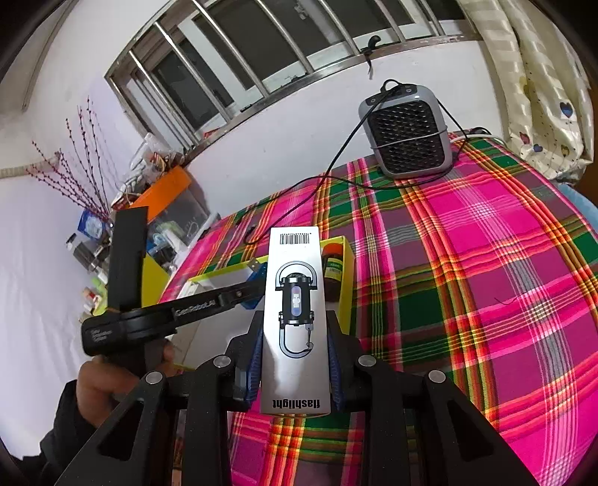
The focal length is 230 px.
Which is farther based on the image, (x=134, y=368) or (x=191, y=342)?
(x=191, y=342)

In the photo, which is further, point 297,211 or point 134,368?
point 297,211

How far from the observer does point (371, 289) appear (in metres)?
0.211

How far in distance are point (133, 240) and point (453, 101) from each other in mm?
752

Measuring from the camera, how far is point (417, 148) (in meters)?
0.260

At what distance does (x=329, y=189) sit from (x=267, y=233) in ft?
0.471

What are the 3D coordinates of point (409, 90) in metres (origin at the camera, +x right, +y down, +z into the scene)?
(0.144, -0.214, 0.213)

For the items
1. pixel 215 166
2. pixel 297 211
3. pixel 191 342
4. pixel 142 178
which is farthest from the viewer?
pixel 215 166

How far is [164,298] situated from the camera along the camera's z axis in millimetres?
466

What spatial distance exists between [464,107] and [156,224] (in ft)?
3.249

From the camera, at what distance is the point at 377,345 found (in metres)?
0.168

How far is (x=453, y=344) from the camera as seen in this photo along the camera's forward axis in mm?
131

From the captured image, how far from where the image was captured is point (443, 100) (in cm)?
42.7

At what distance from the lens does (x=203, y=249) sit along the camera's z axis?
0.542 m

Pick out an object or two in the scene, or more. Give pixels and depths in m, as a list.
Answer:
- plaid desk (486,262): 0.155 m
- flashlight carton (294,299): 0.112 m

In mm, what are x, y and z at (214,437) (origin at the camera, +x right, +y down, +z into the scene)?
(-22, 47, 44)

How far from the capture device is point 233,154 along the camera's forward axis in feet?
2.128

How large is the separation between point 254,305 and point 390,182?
270 mm
